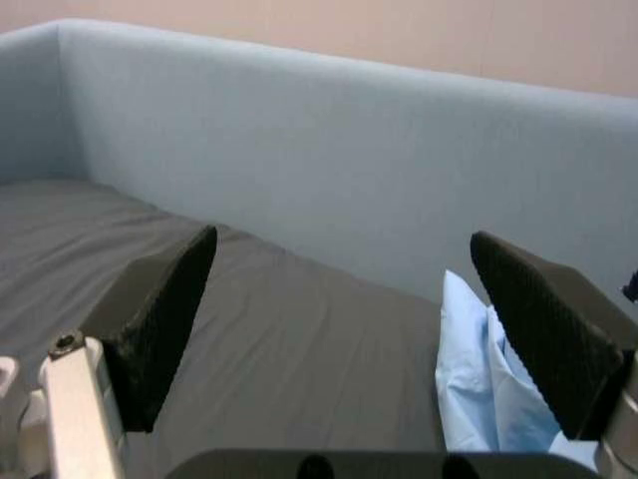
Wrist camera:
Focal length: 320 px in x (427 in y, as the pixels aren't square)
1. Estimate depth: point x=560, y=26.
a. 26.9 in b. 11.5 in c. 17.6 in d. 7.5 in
a. 26.9 in
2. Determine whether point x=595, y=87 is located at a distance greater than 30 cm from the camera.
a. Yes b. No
a. Yes
